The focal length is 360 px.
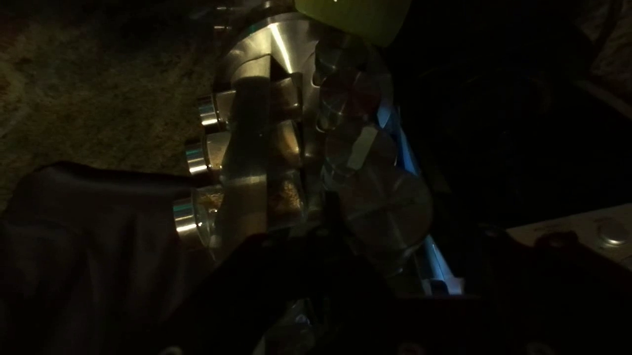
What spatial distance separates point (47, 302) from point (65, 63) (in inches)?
15.27

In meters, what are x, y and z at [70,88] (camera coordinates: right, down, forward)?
(-0.261, -0.095, 0.381)

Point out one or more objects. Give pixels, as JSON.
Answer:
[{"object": "rack", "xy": [289, 41]}, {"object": "capped bottle", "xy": [385, 207]}]

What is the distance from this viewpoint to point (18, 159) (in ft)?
1.459

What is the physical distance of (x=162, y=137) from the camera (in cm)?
44.1

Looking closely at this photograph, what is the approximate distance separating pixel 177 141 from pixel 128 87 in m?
0.086

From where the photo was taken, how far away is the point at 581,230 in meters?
0.225

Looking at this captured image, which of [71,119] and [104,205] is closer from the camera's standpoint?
[71,119]

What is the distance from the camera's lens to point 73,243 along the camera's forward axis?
1.761 ft

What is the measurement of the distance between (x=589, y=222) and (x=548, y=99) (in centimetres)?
21.3

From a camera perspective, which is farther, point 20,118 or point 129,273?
point 129,273

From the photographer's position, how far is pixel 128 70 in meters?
0.373

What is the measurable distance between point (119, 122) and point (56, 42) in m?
0.101

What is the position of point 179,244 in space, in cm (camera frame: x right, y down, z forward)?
(-19.5, 9.2, 50.9)

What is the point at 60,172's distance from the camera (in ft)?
1.479

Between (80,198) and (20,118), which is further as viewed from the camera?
(80,198)

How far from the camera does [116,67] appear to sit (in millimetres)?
369

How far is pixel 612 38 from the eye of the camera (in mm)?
399
